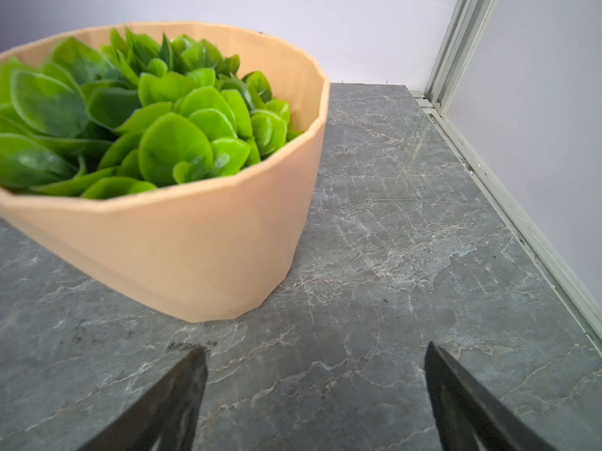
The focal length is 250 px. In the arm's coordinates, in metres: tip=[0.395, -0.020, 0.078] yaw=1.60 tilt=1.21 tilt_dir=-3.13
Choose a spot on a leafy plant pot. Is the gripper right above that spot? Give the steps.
Leafy plant pot: at (191, 248)
Where the gripper would land: (309, 398)
Offset right in the picture ≈ -0.042 m
Offset up in the picture ≈ 0.022 m
Picture right, in the arm's axes = (cos(yaw), sin(yaw)) = (cos(1.60), sin(1.60)) = (-0.029, 1.000)
Picture up, in the arm's axes = (-sin(yaw), cos(yaw)) = (-1.000, -0.029)
Move = offset right × picture right + offset up × picture up = -0.042 × (-0.029, 1.000) + 0.022 × (-1.000, -0.029) = (-0.021, -0.043) m
New position = tip + move = (0.395, -0.020) + (-0.021, -0.043) = (0.374, -0.063) m
Distance to move = √((-0.021)² + (-0.043)²) = 0.048 m
Lined up (within 0.02 m)? 0.048 ≥ 0.02, so no
